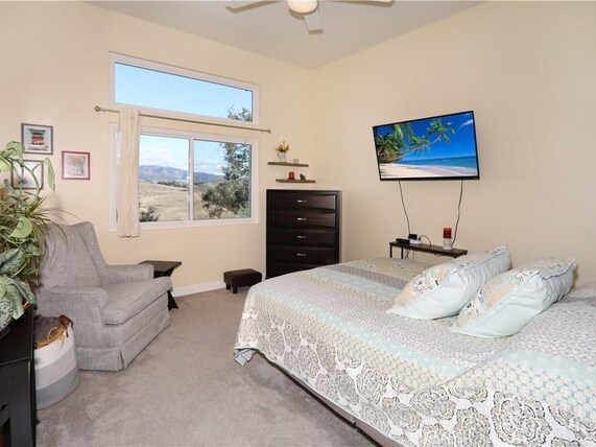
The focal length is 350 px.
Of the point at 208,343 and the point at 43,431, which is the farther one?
the point at 208,343

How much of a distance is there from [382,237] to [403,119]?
56.3 inches

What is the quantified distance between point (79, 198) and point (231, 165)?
1.77 meters

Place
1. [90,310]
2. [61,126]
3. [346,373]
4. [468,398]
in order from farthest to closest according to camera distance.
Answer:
1. [61,126]
2. [90,310]
3. [346,373]
4. [468,398]

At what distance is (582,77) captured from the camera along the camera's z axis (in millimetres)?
2699

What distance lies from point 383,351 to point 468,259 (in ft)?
2.40

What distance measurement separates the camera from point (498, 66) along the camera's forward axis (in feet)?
10.5

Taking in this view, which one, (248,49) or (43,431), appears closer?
(43,431)

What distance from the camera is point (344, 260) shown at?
16.0 feet

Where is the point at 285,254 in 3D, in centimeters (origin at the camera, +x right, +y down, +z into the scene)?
(-16, 40, 450)

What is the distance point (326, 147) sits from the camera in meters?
5.07

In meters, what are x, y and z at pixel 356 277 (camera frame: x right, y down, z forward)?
(0.41, 0.38, 2.43)

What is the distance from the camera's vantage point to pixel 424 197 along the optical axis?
384cm

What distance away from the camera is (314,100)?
524cm

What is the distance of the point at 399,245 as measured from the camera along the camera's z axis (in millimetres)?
3726

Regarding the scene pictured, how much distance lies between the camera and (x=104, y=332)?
2.44 metres

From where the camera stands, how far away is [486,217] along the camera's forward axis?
10.9 ft

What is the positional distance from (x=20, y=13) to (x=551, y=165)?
486cm

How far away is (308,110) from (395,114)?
1.54 m

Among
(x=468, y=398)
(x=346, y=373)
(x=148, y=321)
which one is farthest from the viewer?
(x=148, y=321)

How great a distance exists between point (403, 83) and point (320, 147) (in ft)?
5.03

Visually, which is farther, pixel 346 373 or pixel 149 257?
pixel 149 257

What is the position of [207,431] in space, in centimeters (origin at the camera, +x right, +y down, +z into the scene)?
(-47, 109, 184)
